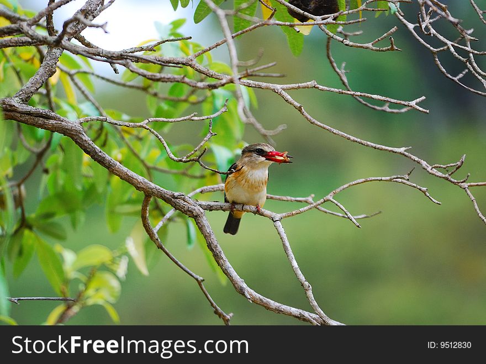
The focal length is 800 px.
Find the depth of pixel (x=47, y=257). A rough figure will do. Reply in plain English.
Answer:
The depth is 1.3 meters.
I'm checking: the bird perched on branch located at (x=249, y=180) further than 1.1 meters from the camera?
Answer:
yes
Is the green leaf located at (x=211, y=259) less than 3 meters from the camera?
Answer:
yes
Guess how far the yellow leaf located at (x=68, y=88) is from the lens. A rough figure will do. Reply in plain English.
Answer:
Roughly 1.4 meters.
What is the distance between the camera and pixel (x=32, y=226)? A rough figure will do. Reply in plain English.
Answer:
Around 1.3 meters.
